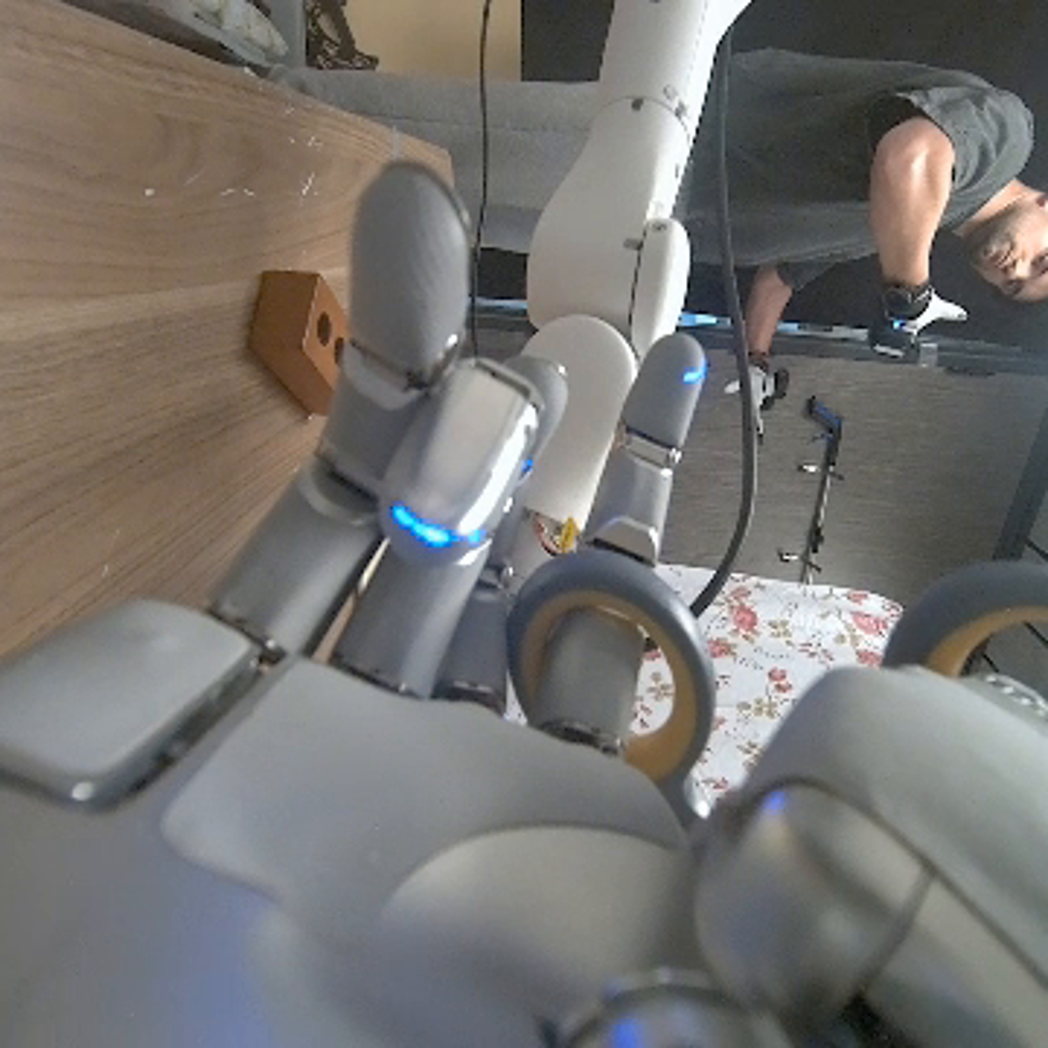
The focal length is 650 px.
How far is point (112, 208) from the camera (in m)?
0.306
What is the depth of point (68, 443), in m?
0.296
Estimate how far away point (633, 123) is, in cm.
38.4
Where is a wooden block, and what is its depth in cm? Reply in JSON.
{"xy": [304, 333], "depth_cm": 42.9}
